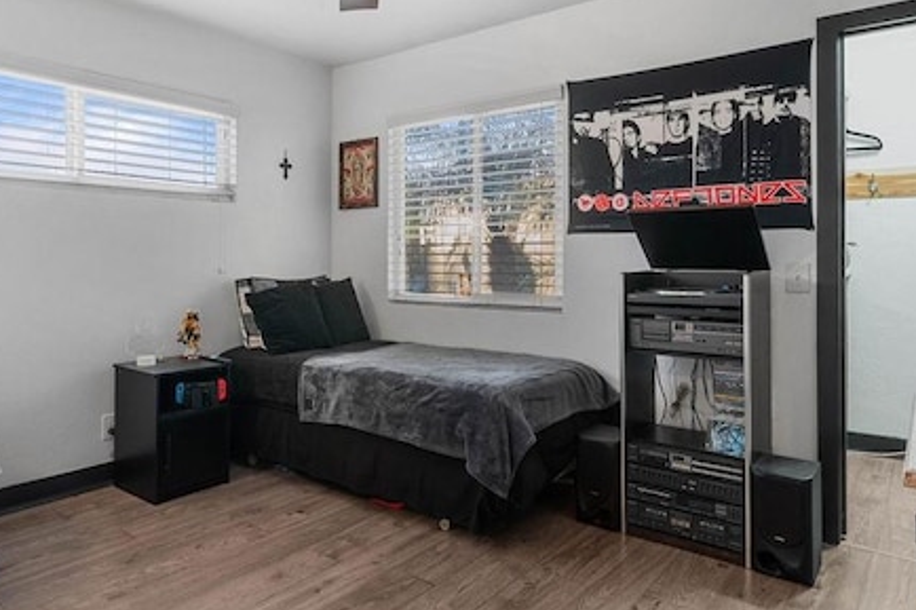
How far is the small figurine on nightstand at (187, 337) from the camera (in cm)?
371.7
